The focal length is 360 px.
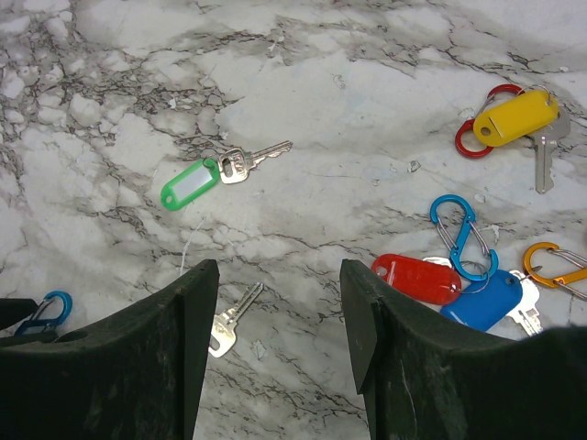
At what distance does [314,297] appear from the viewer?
0.707ft

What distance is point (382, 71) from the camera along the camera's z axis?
23.9 cm

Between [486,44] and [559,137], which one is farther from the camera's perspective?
[486,44]

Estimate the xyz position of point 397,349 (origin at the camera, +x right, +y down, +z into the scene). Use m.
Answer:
(0.021, 0.027, 0.075)

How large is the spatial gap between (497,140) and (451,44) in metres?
0.077

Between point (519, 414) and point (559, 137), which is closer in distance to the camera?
point (519, 414)

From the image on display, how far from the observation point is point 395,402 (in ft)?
0.248

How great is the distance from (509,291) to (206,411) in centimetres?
18.4

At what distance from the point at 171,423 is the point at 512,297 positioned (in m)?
0.172

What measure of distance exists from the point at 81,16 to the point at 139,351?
37.0 centimetres

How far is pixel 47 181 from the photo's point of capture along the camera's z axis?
0.289m

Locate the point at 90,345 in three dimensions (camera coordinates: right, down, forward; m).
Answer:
(-0.037, 0.022, 0.064)

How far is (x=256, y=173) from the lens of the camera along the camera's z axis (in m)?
0.244

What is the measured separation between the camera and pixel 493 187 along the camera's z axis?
0.205 m

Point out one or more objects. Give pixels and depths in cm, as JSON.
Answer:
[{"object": "keys", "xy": [417, 279], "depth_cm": 19.7}]

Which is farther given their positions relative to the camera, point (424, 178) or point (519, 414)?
point (424, 178)

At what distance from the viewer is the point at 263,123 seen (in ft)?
0.826

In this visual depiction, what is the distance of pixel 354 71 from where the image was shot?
244 millimetres
